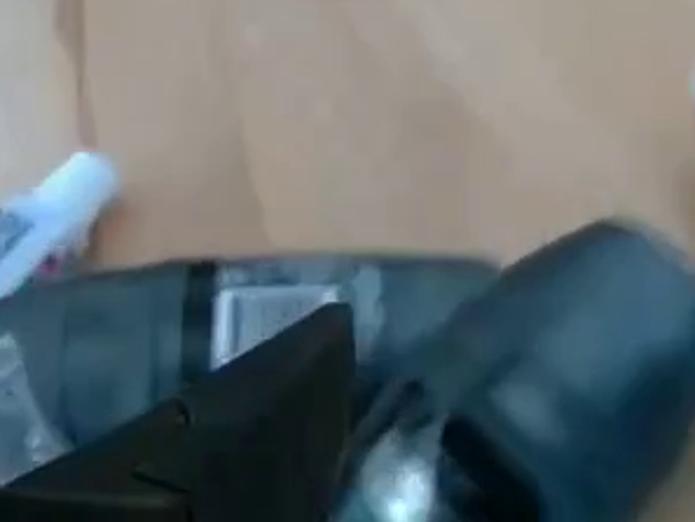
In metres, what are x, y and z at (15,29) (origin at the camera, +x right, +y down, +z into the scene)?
(-0.131, -0.093, 0.320)

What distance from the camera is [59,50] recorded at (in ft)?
0.980

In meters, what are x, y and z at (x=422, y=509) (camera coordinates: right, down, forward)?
(0.011, 0.036, 0.112)

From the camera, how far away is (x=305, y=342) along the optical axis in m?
0.094

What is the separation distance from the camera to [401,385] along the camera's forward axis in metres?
0.124

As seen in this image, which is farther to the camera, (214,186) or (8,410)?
(214,186)

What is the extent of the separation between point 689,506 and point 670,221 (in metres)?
0.064

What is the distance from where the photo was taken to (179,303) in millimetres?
152

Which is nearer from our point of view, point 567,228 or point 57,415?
point 57,415

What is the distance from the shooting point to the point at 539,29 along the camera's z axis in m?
0.217

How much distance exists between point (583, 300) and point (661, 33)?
0.392 feet

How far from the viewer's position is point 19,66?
0.301m

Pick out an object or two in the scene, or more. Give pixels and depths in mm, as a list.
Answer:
- dark bottle (532, 399): 112 mm

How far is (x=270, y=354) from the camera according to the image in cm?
9.0

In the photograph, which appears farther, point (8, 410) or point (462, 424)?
point (8, 410)

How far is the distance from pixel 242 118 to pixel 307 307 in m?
0.105

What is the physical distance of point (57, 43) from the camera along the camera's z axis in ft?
0.994

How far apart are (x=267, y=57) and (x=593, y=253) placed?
16.1 cm
